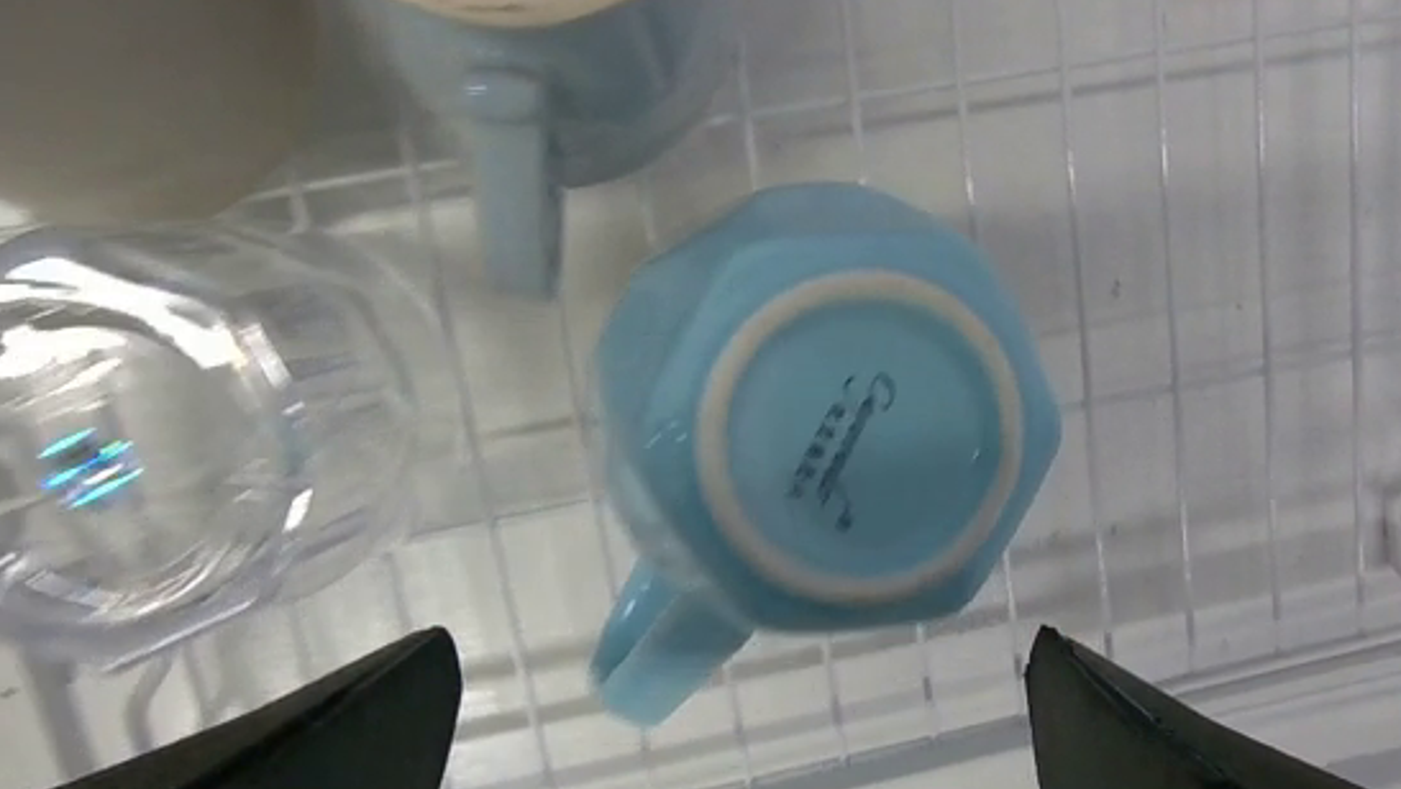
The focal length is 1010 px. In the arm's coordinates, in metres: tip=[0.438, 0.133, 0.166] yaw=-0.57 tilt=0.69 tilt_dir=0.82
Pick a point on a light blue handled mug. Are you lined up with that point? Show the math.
Light blue handled mug: pixel (831, 406)
Where the gripper would land if lowered straight down: (724, 616)
Error right in the picture ~ 0.014 m
Error up in the picture ~ 0.037 m
Picture right, in the arm's axes = (cos(yaw), sin(yaw)) = (cos(-0.57), sin(-0.57)) = (0.842, -0.540)
Picture up, in the arm's axes = (-sin(yaw), cos(yaw)) = (0.540, 0.842)
Move = error right * picture right + error up * picture up = 0.014 * (0.842, -0.540) + 0.037 * (0.540, 0.842) = (0.032, 0.024) m
Target = tip + move = (0.438, 0.133) + (0.032, 0.024) = (0.470, 0.157) m
Length of the move = sqrt(0.032**2 + 0.024**2) = 0.040 m
Lined up (within 0.02 m)? 0.040 >= 0.02, so no
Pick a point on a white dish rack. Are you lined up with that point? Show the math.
White dish rack: pixel (1251, 157)
Where the gripper would land if lowered straight down: (724, 616)
Error right in the picture ~ 0.172 m
Error up in the picture ~ 0.098 m
Picture right, in the arm's axes = (cos(yaw), sin(yaw)) = (cos(-0.57), sin(-0.57)) = (0.842, -0.540)
Picture up, in the arm's axes = (-sin(yaw), cos(yaw)) = (0.540, 0.842)
Move = error right * picture right + error up * picture up = 0.172 * (0.842, -0.540) + 0.098 * (0.540, 0.842) = (0.198, -0.010) m
Target = tip + move = (0.438, 0.133) + (0.198, -0.010) = (0.636, 0.123) m
Length of the move = sqrt(0.198**2 + (-0.010)**2) = 0.198 m
Lined up (within 0.02 m)? 0.198 >= 0.02, so no
